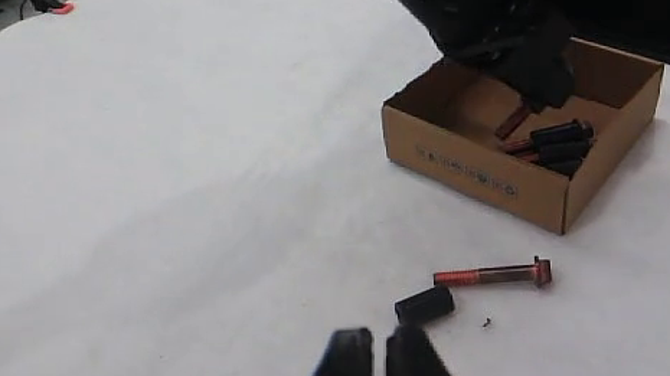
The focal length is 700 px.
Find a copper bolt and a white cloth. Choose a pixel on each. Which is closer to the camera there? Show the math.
Copper bolt: at (535, 272), depth ≈ 43.8 cm
White cloth: at (157, 200), depth ≈ 54.0 cm
Depths: 43.8 < 54.0
Closer: copper bolt
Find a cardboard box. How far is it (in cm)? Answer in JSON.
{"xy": [471, 104], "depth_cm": 58.1}
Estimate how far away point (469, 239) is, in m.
0.477
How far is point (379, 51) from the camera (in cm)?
65.5
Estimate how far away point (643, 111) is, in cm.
51.6
